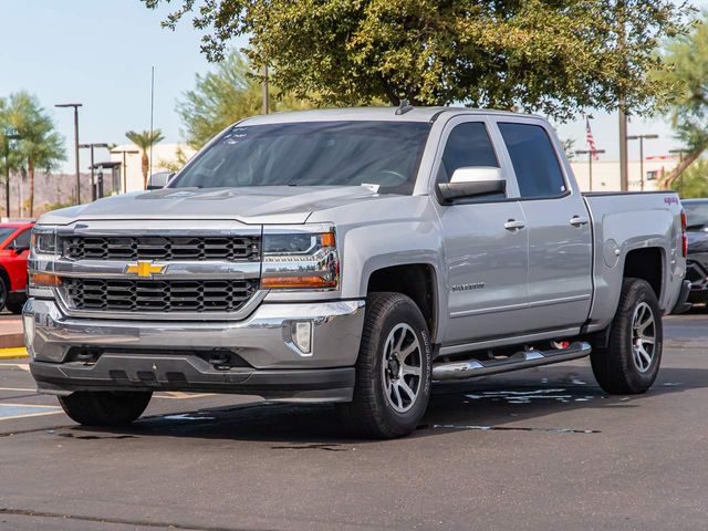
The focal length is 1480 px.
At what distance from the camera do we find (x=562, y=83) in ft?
78.4

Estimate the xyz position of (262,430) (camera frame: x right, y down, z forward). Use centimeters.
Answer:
(-55, 99, 890)

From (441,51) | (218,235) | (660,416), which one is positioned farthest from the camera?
(441,51)

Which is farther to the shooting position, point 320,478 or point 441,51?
point 441,51

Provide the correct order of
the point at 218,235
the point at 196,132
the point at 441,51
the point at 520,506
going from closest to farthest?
the point at 520,506, the point at 218,235, the point at 441,51, the point at 196,132

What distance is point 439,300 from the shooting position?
8812 mm

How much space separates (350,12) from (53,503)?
1784 centimetres

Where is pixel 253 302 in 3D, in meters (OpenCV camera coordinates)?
(-0.53, 0.20, 7.86)

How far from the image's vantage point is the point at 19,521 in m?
6.05

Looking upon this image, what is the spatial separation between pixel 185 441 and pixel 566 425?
2344 millimetres

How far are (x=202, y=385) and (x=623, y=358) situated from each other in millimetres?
3920

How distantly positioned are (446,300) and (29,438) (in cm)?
258

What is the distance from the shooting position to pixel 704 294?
2166 centimetres

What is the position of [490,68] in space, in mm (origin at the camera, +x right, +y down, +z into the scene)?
(2212, -3197, 24031)

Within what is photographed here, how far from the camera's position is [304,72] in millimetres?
24406

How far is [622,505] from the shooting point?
20.8 ft

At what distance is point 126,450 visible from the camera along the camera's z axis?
8.05 metres

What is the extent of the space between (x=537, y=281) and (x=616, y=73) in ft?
49.4

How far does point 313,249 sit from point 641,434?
2279mm

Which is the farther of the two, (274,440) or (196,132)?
(196,132)

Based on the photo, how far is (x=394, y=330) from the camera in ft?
27.3

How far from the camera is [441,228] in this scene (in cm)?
883
